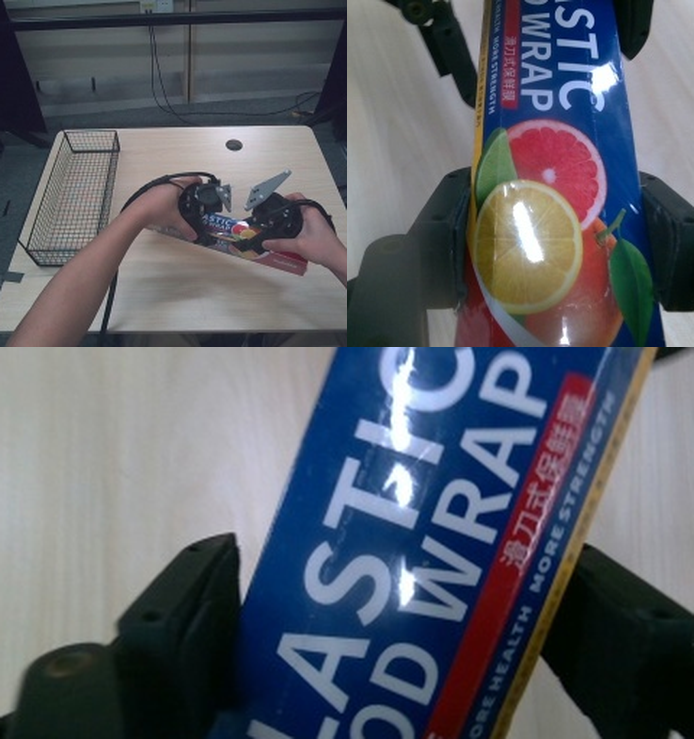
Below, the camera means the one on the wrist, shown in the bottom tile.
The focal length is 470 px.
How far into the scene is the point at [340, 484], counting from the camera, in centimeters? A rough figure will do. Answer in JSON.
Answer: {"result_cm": 7}
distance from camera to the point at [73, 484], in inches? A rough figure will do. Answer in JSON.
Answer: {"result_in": 8}
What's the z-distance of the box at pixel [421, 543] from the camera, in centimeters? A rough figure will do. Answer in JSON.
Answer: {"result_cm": 7}
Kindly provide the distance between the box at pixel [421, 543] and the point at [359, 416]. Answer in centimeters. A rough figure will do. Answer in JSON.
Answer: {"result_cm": 2}
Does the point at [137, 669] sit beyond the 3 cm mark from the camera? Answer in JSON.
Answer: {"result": true}
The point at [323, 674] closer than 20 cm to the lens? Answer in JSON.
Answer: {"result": true}
